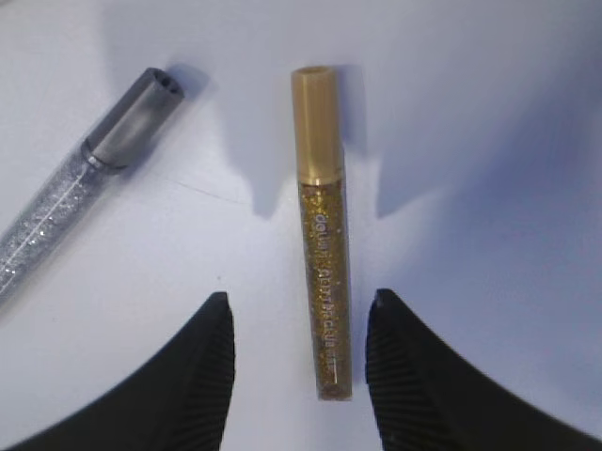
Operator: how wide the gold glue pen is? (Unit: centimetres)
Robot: About 1.5 cm
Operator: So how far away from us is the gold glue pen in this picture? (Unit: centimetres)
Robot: About 14.7 cm
